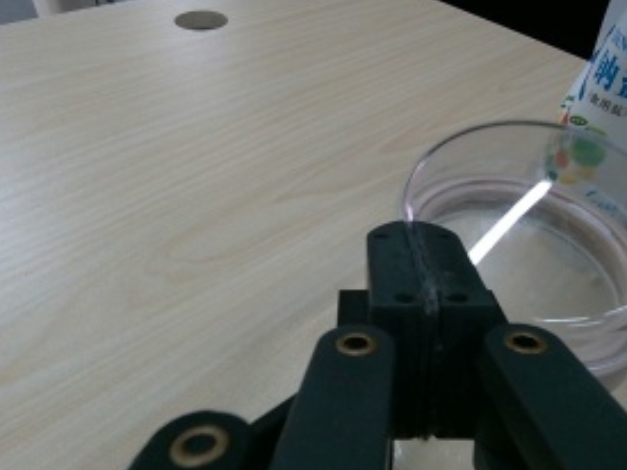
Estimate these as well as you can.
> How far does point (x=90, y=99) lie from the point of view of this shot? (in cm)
37 centimeters
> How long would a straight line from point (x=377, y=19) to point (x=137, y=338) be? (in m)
0.42 meters
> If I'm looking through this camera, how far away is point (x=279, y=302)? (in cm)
24 centimeters
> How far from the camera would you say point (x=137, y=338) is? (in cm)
22 centimeters
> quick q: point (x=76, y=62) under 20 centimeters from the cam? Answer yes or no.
No
